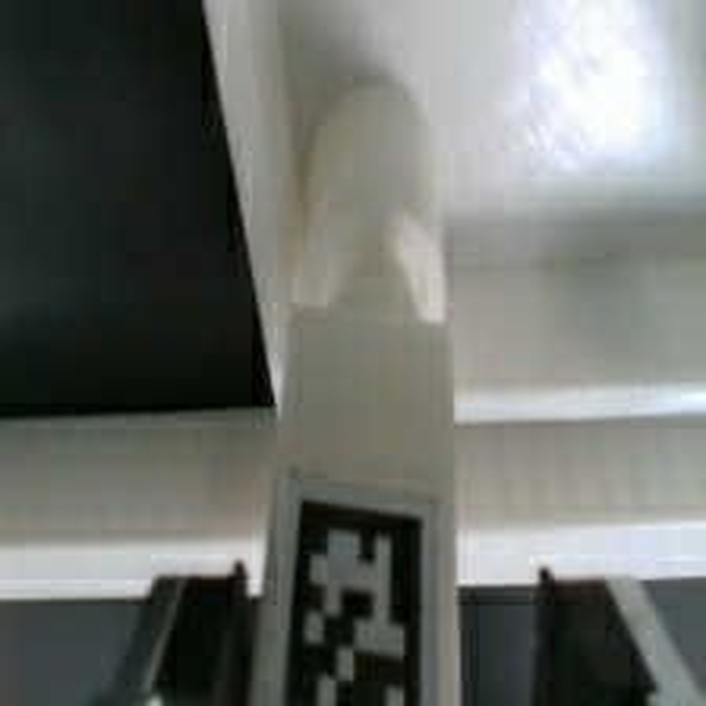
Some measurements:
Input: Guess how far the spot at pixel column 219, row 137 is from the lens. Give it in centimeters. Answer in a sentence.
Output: Along the camera's viewing axis, the spot at pixel column 219, row 137 is 13.0 centimeters out.
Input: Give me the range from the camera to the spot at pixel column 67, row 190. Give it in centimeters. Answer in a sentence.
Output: The spot at pixel column 67, row 190 sits 13.8 centimeters from the camera.
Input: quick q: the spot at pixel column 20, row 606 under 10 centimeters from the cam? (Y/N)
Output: N.
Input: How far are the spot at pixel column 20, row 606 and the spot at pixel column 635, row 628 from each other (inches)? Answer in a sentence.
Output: The vector from the spot at pixel column 20, row 606 to the spot at pixel column 635, row 628 has a length of 10.8 inches.
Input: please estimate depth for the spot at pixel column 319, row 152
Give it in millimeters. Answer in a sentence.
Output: The range from the camera to the spot at pixel column 319, row 152 is 124 millimeters.
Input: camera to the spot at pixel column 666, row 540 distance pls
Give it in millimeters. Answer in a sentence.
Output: From the lens, the spot at pixel column 666, row 540 is about 156 millimeters away.
